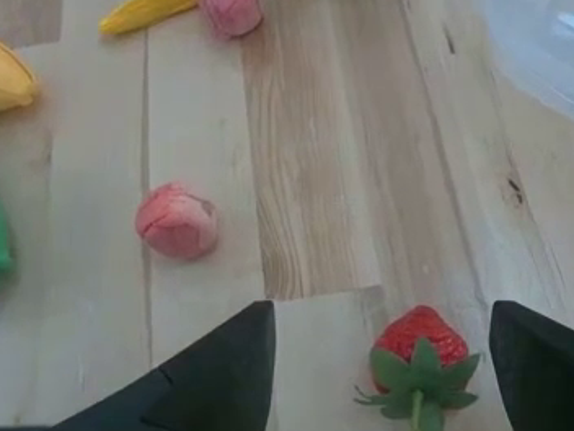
Operator: How far back from the lens is point (x=212, y=363) (cm)? Format: JSON
Robot: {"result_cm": 7.6}
Operator: Which of point (x=366, y=317) and point (x=126, y=115) is the camera farther from? Format: JSON
Robot: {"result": "point (x=126, y=115)"}
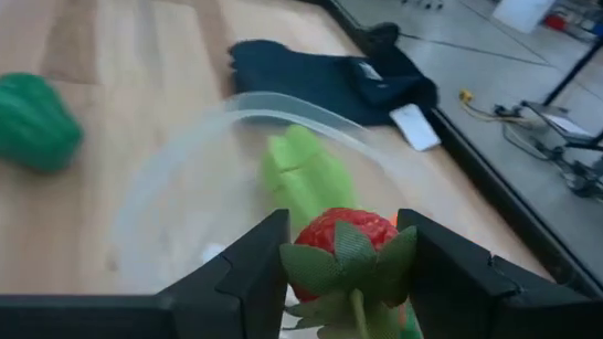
Operator: How far back from the lens is point (x=199, y=70) (cm)? Format: JSON
Robot: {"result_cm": 34.0}
Operator: Which of point (x=412, y=163) and point (x=304, y=271) is the camera farther from? Format: JSON
Robot: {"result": "point (x=412, y=163)"}
